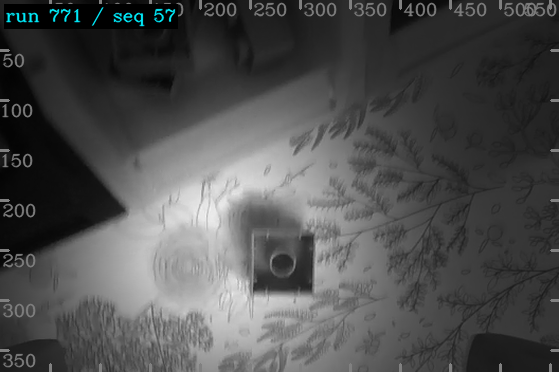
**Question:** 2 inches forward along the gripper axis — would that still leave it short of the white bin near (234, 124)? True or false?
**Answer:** true

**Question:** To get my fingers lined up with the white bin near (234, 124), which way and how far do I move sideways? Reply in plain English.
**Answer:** For the white bin near (234, 124): 0.5 inches left.

